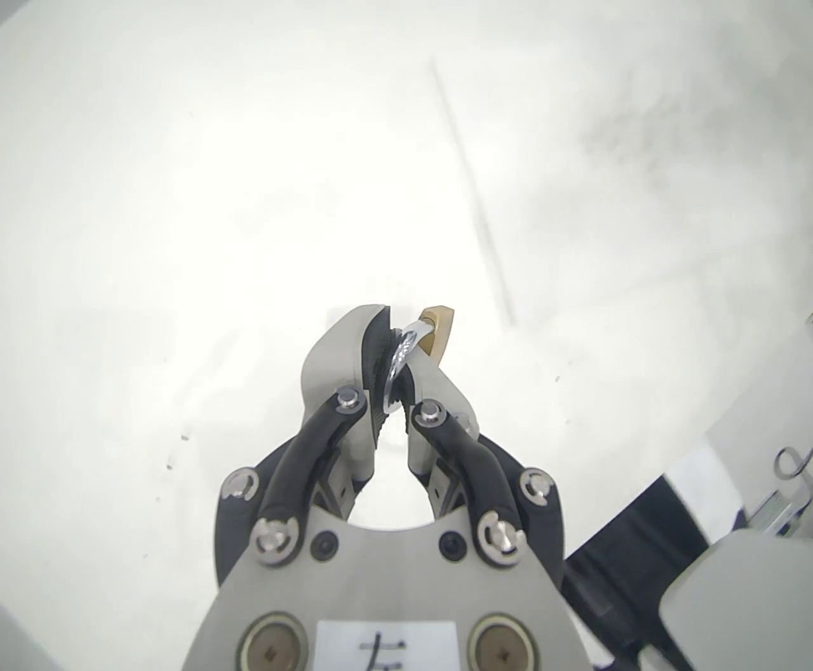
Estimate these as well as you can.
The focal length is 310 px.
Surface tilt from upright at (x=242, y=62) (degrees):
90°
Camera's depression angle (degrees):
82°
